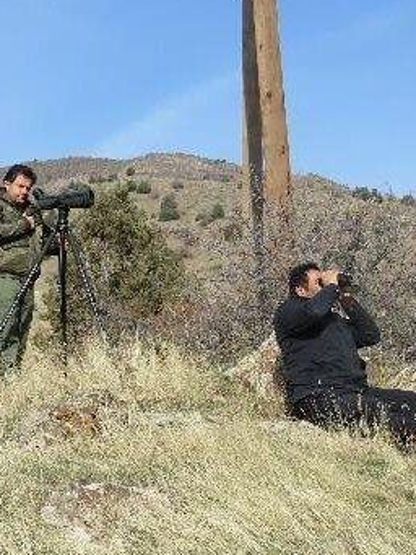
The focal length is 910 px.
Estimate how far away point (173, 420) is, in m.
5.76
